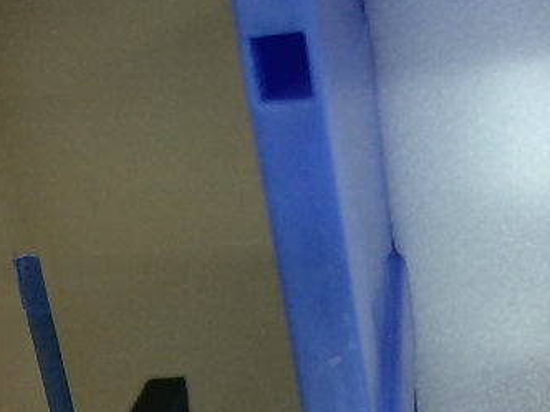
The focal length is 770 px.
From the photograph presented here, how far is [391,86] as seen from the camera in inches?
9.14

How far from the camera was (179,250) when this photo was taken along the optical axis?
27.5 cm

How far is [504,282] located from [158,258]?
0.394ft

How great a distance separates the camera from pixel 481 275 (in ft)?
0.814

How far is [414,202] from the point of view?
0.243 meters

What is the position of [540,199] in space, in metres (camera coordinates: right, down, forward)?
(0.084, -0.002, 0.237)

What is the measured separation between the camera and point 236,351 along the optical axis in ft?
0.933

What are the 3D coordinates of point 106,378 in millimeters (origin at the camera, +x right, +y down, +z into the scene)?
(-62, 64, 297)

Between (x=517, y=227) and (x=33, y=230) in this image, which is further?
(x=33, y=230)

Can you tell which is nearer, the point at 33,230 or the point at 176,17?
the point at 176,17

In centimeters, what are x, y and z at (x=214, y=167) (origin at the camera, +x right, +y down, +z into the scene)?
(-2.0, -1.3, 26.3)

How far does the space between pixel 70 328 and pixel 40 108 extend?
0.271 feet

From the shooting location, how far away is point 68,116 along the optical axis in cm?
26.7

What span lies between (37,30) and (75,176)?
5.1 cm

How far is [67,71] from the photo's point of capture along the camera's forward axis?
26.2 cm

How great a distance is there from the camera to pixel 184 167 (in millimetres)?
265

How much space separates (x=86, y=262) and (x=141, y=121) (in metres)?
0.057

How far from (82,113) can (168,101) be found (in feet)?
0.100

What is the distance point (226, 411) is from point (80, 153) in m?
0.109

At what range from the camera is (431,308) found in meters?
0.254
